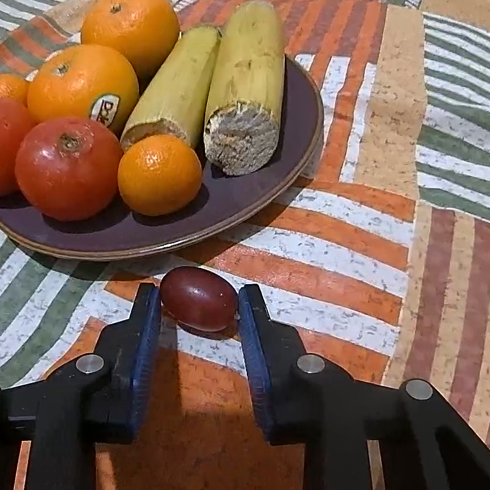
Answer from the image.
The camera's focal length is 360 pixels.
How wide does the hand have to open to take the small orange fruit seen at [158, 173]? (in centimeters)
Around 3.4 cm across.
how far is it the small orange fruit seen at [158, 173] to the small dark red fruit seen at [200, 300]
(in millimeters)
Around 51 mm.
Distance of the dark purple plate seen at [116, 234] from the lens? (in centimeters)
Depth: 14.6 cm.
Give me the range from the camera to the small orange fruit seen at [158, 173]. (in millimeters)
Around 137 mm.
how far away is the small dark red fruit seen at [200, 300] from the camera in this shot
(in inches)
Roughly 4.4 in from the viewpoint.
